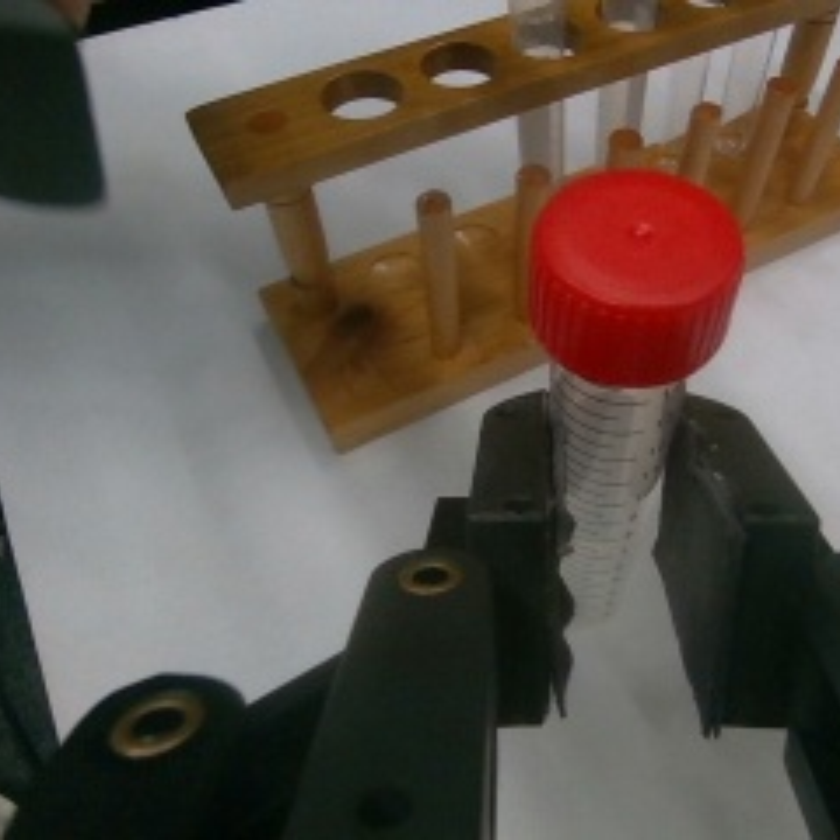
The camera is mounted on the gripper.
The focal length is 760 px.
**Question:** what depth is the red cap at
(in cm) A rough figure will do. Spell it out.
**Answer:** six centimetres

